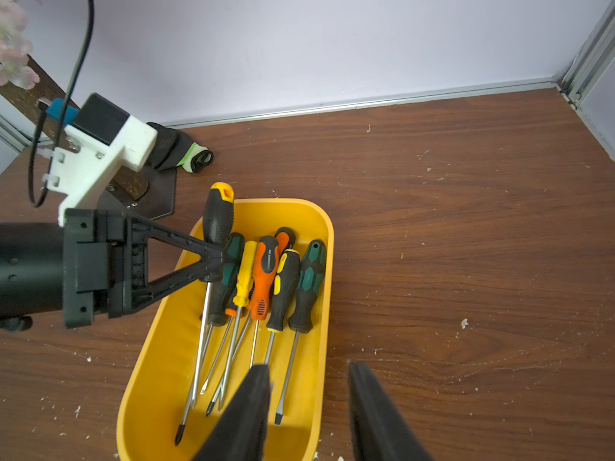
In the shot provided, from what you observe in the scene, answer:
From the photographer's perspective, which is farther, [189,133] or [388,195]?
[189,133]

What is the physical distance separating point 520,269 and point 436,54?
1.115ft

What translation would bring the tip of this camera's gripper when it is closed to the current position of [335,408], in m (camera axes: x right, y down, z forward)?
(0.029, 0.104, 0.146)

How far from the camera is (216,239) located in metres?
0.24

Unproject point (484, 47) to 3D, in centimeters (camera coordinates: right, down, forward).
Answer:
(27.8, -27.0, 42.1)

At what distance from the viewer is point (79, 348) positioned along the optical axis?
316mm

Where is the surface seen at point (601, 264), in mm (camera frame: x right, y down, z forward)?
(305, 33, 280)

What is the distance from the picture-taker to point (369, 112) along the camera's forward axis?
49.2cm

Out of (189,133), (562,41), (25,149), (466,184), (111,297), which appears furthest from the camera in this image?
(25,149)

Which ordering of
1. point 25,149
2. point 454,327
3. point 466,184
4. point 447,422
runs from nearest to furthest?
point 447,422
point 454,327
point 466,184
point 25,149

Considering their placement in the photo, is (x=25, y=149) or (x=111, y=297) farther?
(x=25, y=149)

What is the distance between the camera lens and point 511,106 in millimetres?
440

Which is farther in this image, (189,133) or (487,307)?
(189,133)

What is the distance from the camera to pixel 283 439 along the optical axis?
0.749 ft

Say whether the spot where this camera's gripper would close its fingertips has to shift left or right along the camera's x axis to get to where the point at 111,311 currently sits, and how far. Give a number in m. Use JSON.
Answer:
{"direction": "left", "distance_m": 0.130}

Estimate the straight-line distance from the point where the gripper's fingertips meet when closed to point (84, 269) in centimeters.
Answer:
14.6

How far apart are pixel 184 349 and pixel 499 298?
0.34 m

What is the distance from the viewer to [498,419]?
8.80 inches

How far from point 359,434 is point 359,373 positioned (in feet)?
0.05

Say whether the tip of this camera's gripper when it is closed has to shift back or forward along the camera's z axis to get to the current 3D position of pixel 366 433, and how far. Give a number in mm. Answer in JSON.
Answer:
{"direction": "back", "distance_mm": 34}

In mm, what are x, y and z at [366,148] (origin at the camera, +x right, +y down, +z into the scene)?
(98, -128, 437)

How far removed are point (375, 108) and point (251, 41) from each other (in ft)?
0.80

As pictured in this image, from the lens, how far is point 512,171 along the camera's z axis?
36.4 cm

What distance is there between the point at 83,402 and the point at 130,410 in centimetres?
13.2

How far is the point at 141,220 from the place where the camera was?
0.614 ft

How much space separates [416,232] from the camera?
0.33m

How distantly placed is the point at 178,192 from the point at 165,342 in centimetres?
27.8
